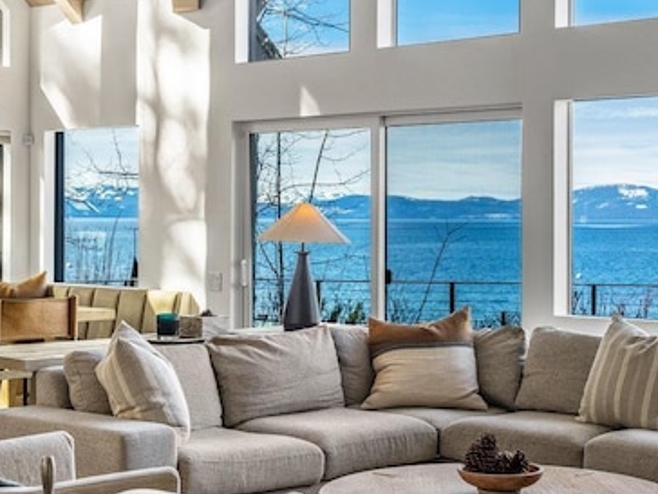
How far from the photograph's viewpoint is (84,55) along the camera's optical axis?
32.9 ft

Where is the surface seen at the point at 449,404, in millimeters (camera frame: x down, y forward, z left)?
(754, 6415, -576)

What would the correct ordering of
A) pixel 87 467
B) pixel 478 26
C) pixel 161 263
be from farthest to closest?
1. pixel 161 263
2. pixel 478 26
3. pixel 87 467

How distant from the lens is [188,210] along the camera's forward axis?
9.24 m

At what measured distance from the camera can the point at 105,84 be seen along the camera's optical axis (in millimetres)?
9818

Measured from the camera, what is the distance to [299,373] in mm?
6264

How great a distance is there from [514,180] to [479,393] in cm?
159

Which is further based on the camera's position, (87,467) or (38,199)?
(38,199)

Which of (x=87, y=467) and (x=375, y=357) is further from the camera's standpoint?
(x=375, y=357)

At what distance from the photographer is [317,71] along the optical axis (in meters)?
8.47

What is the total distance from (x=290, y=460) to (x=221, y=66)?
163 inches

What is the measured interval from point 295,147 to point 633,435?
380 cm

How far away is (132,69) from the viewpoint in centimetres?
960

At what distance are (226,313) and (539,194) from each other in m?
2.54

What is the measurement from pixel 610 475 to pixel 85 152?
638 centimetres

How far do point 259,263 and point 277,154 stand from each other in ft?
2.39

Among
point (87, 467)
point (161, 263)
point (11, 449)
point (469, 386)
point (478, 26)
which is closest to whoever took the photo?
point (11, 449)

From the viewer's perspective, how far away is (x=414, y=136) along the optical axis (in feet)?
26.6

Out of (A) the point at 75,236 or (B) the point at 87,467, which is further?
(A) the point at 75,236

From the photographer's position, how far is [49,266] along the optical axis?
1050cm

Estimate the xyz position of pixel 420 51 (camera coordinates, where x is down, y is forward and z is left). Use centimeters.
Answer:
(-115, 794, -54)

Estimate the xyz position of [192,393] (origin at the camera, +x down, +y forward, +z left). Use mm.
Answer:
(641, 5852, 598)

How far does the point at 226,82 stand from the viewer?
29.5ft
